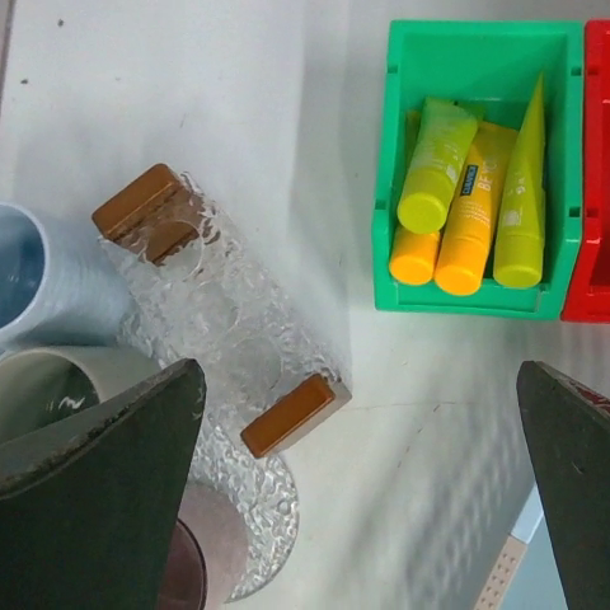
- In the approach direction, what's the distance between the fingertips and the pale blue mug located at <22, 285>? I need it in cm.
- 19.9 cm
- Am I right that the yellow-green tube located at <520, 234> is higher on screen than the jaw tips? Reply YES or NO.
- YES
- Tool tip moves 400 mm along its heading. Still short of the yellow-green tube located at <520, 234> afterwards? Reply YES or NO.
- NO
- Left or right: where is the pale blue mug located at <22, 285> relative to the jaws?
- left
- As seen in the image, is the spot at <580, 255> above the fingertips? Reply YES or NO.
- YES
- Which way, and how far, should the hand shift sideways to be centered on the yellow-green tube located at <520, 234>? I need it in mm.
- right by 95 mm
